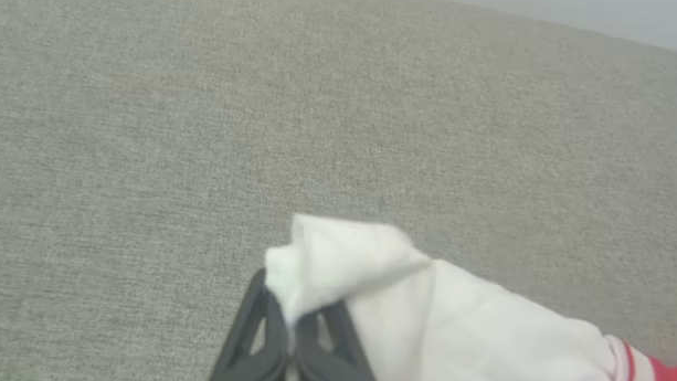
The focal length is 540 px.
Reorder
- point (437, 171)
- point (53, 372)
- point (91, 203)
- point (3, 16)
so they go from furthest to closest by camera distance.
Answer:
point (3, 16) → point (437, 171) → point (91, 203) → point (53, 372)

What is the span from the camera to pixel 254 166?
9.15 inches

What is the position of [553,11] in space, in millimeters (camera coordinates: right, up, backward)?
(238, 198, -625)

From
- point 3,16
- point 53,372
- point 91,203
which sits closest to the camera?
point 53,372

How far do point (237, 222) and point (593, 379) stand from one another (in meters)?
0.137

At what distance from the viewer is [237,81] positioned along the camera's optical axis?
0.904 ft

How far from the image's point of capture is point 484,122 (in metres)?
0.294

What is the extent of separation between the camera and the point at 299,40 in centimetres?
32.1

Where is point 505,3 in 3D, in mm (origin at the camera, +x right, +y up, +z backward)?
(181, 203, -617)

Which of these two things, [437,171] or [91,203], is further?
[437,171]

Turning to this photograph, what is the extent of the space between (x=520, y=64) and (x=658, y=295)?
180 millimetres

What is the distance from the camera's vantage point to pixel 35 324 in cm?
16.5

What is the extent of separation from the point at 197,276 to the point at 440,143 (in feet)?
0.461

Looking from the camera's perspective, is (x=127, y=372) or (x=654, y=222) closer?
(x=127, y=372)

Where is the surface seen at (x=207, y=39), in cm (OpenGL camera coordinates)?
(-7.2, 8.3, -30.2)

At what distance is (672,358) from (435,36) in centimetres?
23.7

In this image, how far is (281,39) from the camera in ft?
1.045

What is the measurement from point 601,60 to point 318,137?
0.808ft

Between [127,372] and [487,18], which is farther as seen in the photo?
[487,18]

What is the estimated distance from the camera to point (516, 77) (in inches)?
13.36

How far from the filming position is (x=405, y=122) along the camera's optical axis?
0.279 m

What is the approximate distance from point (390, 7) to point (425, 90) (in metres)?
0.114

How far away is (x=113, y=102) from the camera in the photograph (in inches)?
9.65
